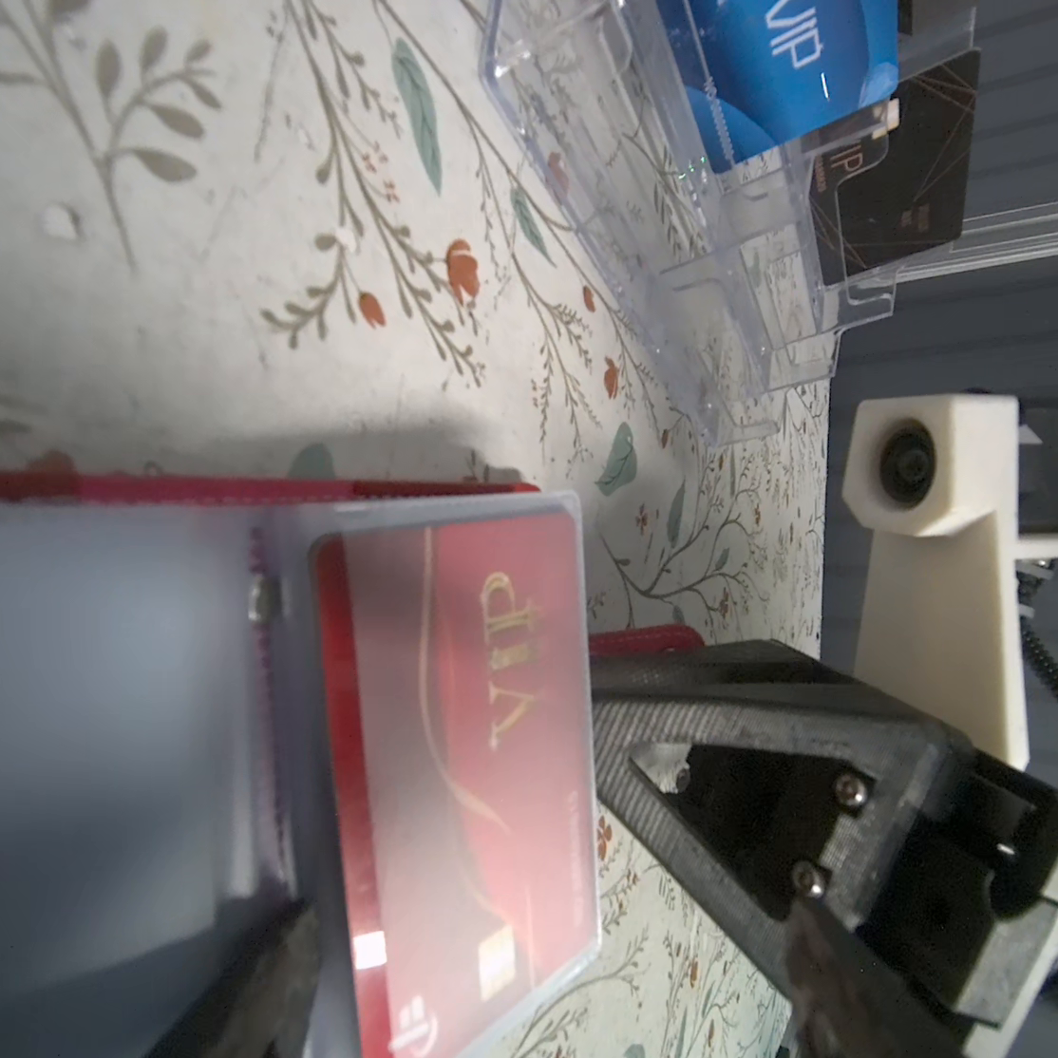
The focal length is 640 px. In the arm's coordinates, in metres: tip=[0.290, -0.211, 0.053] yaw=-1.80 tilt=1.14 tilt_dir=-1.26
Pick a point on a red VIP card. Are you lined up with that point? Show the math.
Red VIP card: pixel (448, 607)
Where the gripper would land if it went straight down: (439, 900)
Gap right in the image ≈ 0.001 m
Gap up in the image ≈ 0.045 m
Image right, in the arm's axes = (cos(yaw), sin(yaw)) = (cos(-1.80), sin(-1.80)) = (-0.227, -0.974)
Image up, in the arm's axes = (-sin(yaw), cos(yaw)) = (0.974, -0.227)
Move = gap right × image right + gap up × image up = 0.001 × (-0.227, -0.974) + 0.045 × (0.974, -0.227) = (0.044, -0.011) m
New position = tip + move = (0.290, -0.211) + (0.044, -0.011) = (0.334, -0.222) m
Length of the move = √(0.044² + (-0.011)²) = 0.045 m
Lined up (within 0.02 m)? 0.045 ≥ 0.02, so no
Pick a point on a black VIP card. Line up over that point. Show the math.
Black VIP card: pixel (885, 211)
Where the gripper would land if it went straight down: (439, 900)
Gap right in the image ≈ 0.190 m
Gap up in the image ≈ 0.182 m
Image right, in the arm's axes = (cos(yaw), sin(yaw)) = (cos(-1.80), sin(-1.80)) = (-0.227, -0.974)
Image up, in the arm's axes = (-sin(yaw), cos(yaw)) = (0.974, -0.227)
Move = gap right × image right + gap up × image up = 0.190 × (-0.227, -0.974) + 0.182 × (0.974, -0.227) = (0.134, -0.226) m
New position = tip + move = (0.290, -0.211) + (0.134, -0.226) = (0.424, -0.437) m
Length of the move = √(0.134² + (-0.226)²) = 0.263 m
Lined up before moving (within 0.02 m)? 0.263 ≥ 0.02, so no
